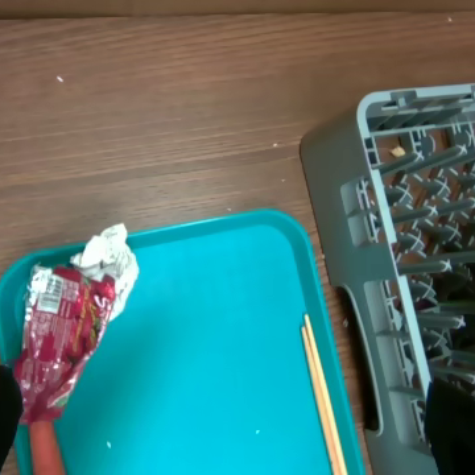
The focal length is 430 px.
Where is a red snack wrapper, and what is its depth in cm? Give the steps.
Pixel: (71, 301)
Edges: (48, 419), (76, 269)
Size in pixels = √((76 − 48)² + (419 − 269)²) = 153 px
Actual size ≈ 12.6 cm
Depth = focal length × actual size ÷ size in pixels = 430 × 12.6 ÷ 153 = 35.4 cm
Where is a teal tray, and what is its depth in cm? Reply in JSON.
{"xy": [191, 403], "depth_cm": 40.5}
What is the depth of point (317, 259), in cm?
46.4
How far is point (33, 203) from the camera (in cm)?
39.5
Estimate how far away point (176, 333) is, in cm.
41.1
